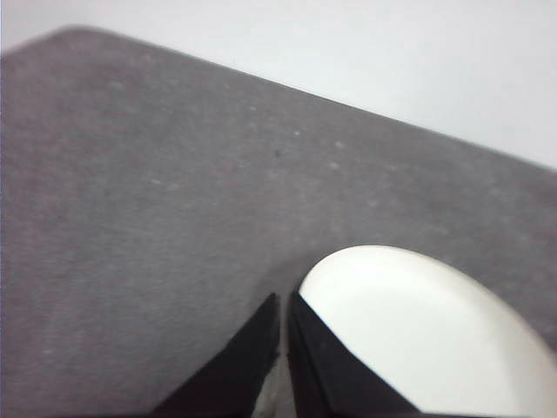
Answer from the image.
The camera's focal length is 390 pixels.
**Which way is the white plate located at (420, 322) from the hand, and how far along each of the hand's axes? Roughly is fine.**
right by 0.11 m, down by 0.13 m, forward by 0.16 m

